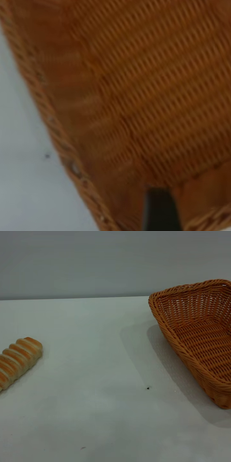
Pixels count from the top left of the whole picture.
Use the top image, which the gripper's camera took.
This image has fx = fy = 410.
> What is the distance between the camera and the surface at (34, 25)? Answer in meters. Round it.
0.37
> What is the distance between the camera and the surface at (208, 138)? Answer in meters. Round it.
0.38
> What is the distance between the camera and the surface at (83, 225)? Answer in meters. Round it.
0.42
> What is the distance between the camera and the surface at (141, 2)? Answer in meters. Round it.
0.40
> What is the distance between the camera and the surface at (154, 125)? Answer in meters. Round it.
0.39
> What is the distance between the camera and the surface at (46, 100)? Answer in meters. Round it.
0.34
